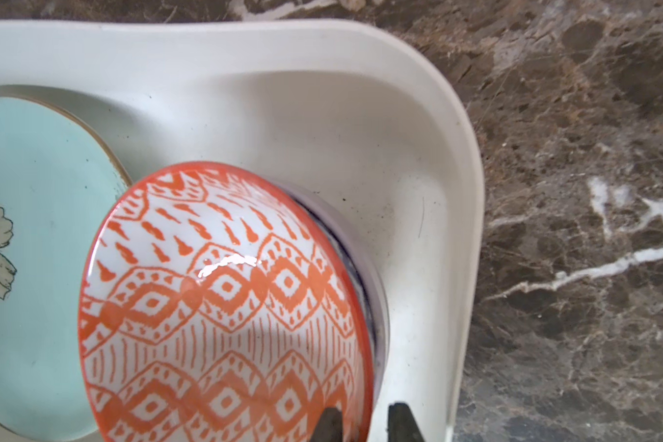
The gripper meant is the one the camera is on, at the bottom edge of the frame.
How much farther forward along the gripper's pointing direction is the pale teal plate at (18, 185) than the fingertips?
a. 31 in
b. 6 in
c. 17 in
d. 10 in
b.
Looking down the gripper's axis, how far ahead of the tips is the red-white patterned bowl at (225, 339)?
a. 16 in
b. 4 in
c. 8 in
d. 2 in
d.
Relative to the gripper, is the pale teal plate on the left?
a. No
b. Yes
b.
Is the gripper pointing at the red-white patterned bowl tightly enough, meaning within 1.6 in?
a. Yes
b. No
b.
